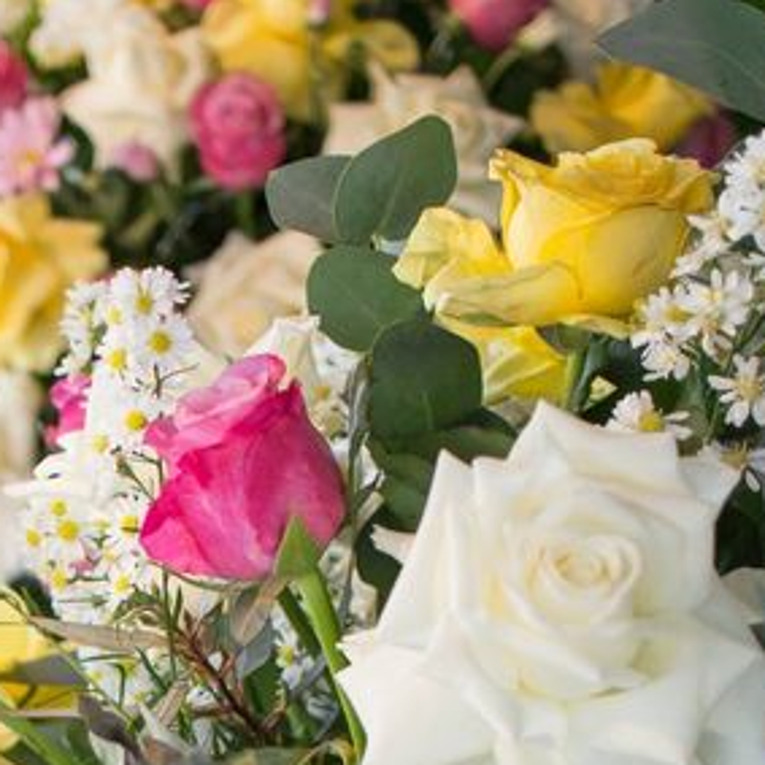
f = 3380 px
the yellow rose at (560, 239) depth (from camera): 833 mm
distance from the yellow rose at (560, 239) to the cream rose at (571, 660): 124 mm
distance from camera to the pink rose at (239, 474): 823 mm
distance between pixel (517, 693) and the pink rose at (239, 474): 94 mm
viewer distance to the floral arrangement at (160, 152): 1395 mm
